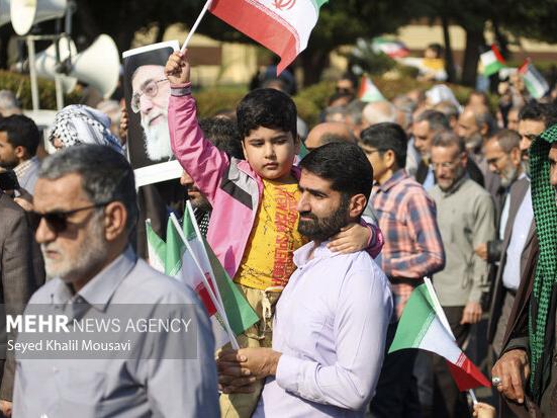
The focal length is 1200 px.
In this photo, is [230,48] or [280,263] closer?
[280,263]

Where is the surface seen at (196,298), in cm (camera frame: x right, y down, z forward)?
(-23, 25, 343)

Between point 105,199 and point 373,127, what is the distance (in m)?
4.73

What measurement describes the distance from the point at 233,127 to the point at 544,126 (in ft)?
9.58

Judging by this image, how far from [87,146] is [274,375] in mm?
1370

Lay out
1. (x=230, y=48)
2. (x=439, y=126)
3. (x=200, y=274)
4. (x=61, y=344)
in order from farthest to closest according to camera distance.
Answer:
(x=230, y=48) > (x=439, y=126) > (x=200, y=274) > (x=61, y=344)

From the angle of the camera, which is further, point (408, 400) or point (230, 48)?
point (230, 48)

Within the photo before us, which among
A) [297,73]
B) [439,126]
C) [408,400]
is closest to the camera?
[408,400]

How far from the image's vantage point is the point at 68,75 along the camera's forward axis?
13.0 metres

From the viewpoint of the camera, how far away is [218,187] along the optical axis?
5224 millimetres

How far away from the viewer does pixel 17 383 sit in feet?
11.7

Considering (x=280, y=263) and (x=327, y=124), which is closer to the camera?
(x=280, y=263)

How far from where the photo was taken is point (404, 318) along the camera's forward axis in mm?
5118

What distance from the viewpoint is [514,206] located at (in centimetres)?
819

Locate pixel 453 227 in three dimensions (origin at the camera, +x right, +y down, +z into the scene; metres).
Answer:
(1.35, 0.14, 9.27)

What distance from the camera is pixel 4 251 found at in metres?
5.45

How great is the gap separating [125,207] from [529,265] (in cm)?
244

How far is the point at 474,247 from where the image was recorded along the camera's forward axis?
921cm

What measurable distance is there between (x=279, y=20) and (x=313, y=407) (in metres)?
2.20

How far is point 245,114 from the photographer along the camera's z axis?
5.19 m

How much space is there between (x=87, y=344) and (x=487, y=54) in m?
16.9

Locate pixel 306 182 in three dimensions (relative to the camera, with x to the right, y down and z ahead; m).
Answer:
(0.11, -0.10, 4.69)

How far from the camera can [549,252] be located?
5.03 metres
